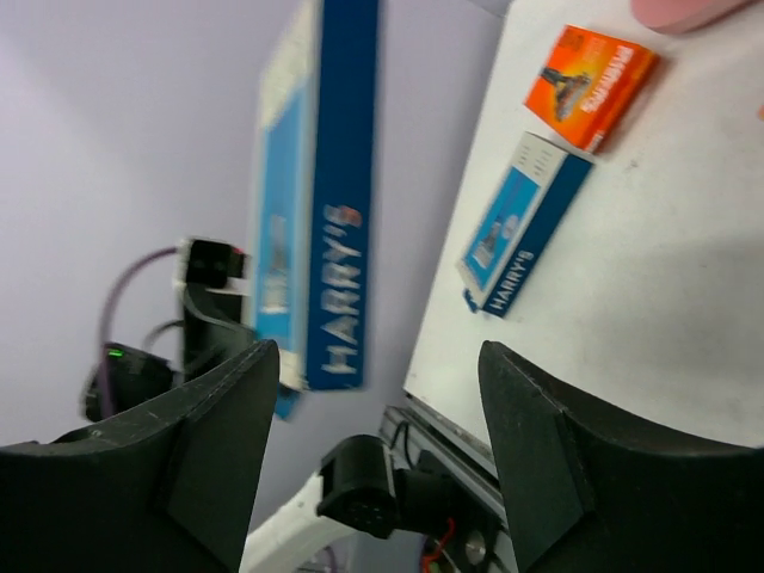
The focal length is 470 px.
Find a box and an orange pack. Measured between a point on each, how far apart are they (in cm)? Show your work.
Box: at (542, 182), depth ≈ 47.9 cm
Orange pack: at (592, 74), depth ≈ 46.6 cm
Offset in the image plane ≈ 11.5 cm
Depth offset = 47.9 - 46.6 = 1.3 cm
Straight-line distance = sqrt(offset in the image plane^2 + depth offset^2) = sqrt(11.5^2 + 1.3^2) = 11.6 cm
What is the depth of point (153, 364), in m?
0.394
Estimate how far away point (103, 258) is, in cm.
71.8
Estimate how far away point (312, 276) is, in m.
0.202
